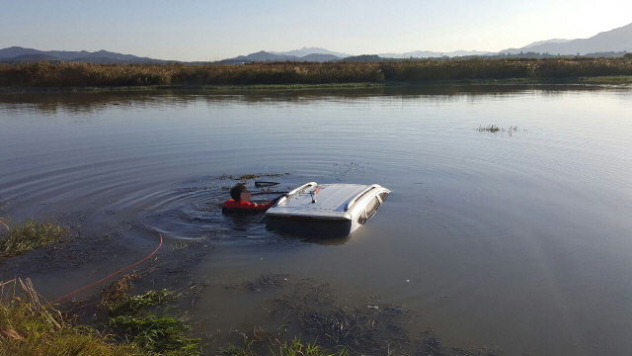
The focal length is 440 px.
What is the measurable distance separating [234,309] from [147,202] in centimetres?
534

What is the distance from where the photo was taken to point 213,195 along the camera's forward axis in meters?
10.6

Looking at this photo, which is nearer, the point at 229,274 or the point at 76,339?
the point at 76,339

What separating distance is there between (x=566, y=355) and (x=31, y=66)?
52.1m

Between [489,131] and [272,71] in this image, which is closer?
[489,131]

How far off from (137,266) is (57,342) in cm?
298

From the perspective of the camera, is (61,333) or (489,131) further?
(489,131)

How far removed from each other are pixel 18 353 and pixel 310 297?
11.0 feet

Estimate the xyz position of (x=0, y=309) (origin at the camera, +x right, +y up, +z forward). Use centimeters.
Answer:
(-333, -138, 468)

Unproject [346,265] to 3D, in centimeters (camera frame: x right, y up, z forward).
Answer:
(47, -137, 697)

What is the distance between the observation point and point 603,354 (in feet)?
16.0

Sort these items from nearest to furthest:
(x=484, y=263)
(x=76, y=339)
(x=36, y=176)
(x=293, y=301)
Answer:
(x=76, y=339) → (x=293, y=301) → (x=484, y=263) → (x=36, y=176)

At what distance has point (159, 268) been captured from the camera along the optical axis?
6934 millimetres

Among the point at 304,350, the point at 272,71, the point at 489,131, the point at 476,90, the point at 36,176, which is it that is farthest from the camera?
the point at 272,71

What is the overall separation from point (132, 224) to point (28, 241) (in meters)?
1.77

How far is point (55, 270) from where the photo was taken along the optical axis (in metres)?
6.82

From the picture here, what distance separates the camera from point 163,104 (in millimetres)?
30422

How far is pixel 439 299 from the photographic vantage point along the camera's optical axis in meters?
5.98

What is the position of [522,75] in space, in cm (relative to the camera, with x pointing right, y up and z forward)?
(2368, 1170, 5072)

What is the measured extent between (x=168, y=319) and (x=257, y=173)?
7486 millimetres

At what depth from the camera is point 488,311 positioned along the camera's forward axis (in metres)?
5.68

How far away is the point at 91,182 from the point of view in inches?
462

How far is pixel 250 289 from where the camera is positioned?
20.5 ft
